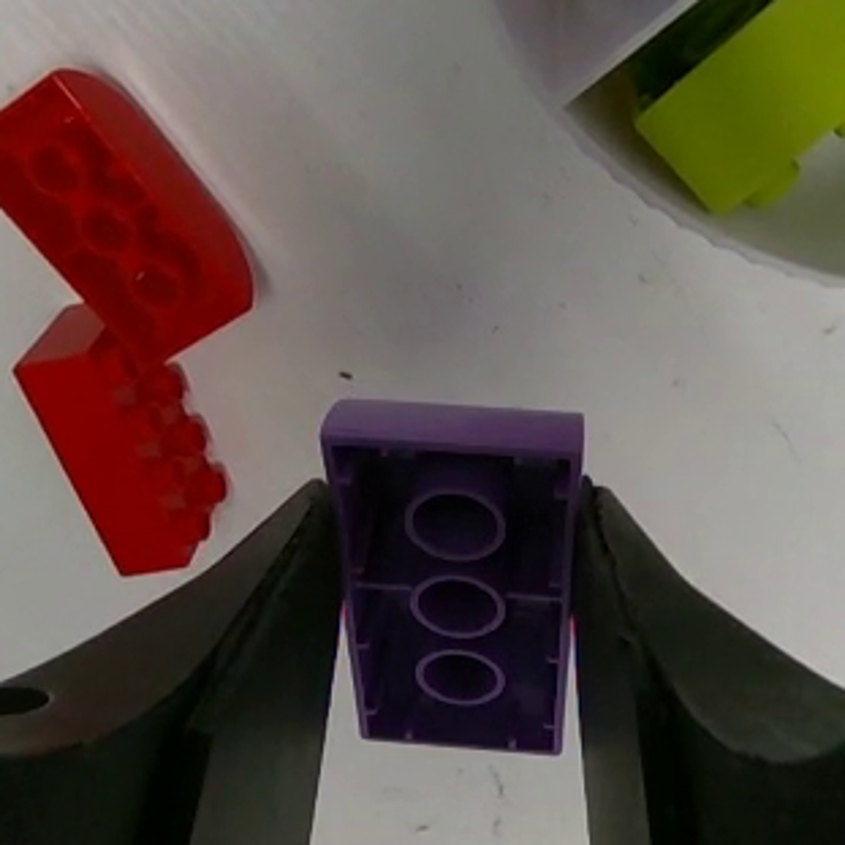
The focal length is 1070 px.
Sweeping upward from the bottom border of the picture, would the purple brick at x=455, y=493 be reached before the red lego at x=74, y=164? yes
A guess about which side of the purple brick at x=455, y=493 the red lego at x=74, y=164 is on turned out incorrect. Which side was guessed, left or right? right
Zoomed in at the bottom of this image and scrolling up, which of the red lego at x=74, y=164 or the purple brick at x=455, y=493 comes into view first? the purple brick
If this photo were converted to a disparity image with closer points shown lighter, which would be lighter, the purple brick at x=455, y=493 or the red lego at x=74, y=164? the purple brick
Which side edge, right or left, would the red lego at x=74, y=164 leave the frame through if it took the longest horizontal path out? right
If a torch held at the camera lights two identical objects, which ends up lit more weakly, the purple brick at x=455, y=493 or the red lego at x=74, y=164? the red lego
